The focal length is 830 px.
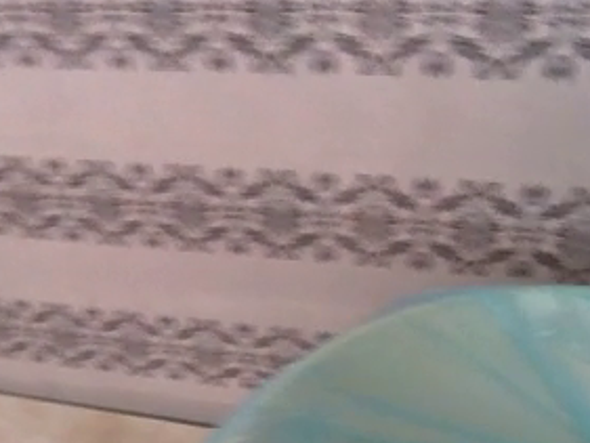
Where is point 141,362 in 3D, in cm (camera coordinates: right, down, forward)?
(-12.1, 11.1, 63.8)

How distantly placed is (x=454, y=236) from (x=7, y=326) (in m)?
0.36

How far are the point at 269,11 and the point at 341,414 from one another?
0.782 ft

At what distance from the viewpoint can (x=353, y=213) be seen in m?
0.52

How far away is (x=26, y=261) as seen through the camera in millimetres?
594

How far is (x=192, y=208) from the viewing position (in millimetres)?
541

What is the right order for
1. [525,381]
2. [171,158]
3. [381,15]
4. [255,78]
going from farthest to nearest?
[171,158] → [255,78] → [381,15] → [525,381]

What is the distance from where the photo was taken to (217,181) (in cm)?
52.5

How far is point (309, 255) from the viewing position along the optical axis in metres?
0.55

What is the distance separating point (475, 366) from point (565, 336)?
35 millimetres

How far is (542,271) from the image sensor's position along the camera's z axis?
524 mm

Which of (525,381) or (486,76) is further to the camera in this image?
(486,76)

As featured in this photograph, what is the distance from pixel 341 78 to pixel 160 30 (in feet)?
0.34

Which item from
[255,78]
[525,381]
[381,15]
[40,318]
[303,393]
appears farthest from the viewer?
[40,318]

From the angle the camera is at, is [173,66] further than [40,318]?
No

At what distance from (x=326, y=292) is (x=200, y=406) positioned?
168mm

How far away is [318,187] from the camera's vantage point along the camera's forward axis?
1.689 feet

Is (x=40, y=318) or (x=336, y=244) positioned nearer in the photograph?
(x=336, y=244)

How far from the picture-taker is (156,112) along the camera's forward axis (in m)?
0.50

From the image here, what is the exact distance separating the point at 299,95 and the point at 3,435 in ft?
1.25

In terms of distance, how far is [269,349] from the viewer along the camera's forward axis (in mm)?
606

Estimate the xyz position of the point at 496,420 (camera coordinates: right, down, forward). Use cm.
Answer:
(8.0, 8.0, 33.6)

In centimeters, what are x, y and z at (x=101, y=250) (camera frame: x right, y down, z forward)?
(-13.7, 2.1, 57.6)
